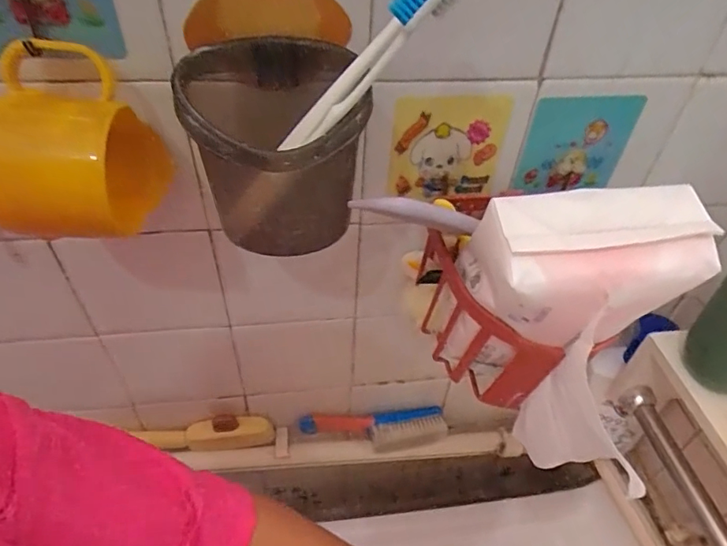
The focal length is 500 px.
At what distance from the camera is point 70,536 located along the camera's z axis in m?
0.253

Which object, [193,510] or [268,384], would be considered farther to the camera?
[268,384]

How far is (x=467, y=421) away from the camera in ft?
2.033

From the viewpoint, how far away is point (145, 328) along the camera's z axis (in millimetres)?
422

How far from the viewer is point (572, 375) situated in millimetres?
283

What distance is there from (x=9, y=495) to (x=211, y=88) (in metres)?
0.230

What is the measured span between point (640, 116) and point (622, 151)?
0.027 m

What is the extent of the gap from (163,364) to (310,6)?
0.336 meters

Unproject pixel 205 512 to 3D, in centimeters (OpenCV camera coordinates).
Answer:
(-10.0, 15.1, 31.5)

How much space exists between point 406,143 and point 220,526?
276 millimetres

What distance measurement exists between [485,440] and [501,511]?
0.099m

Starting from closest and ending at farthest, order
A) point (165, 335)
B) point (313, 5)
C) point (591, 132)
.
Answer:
point (313, 5) → point (591, 132) → point (165, 335)

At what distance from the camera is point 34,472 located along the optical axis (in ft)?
0.775

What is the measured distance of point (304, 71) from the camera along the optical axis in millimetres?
278

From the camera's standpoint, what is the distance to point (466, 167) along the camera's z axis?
35.0 centimetres

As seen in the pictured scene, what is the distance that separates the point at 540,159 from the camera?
35.3 centimetres

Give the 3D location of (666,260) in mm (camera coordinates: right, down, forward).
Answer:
(146, -6, 240)

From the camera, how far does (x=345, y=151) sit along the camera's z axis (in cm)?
24.1

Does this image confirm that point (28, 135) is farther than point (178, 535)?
No

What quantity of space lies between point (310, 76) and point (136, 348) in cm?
29.3

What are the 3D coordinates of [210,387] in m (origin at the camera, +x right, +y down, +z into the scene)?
(-0.152, 0.113, 0.494)

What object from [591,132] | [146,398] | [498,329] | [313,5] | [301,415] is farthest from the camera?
[301,415]

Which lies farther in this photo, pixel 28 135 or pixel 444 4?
pixel 28 135
